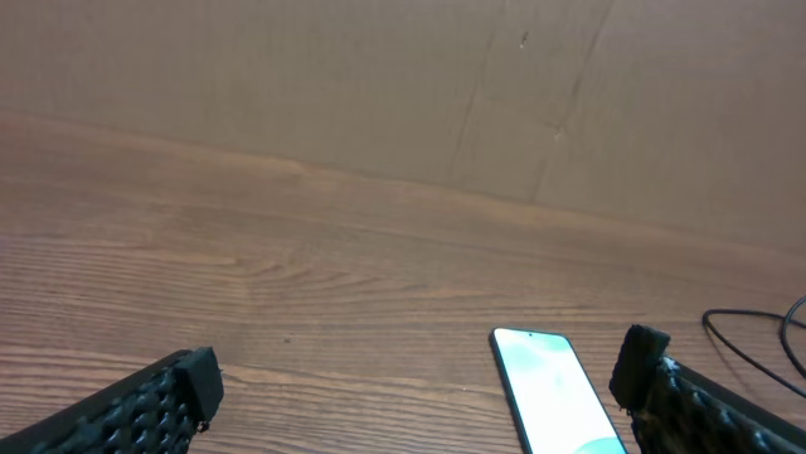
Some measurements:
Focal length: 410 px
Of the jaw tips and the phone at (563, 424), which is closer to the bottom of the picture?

the phone at (563, 424)

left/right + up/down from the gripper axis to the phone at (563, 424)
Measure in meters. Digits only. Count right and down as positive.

0.116, 0.184

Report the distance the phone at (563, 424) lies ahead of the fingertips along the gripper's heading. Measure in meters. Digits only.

0.131

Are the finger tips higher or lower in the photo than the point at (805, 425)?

higher

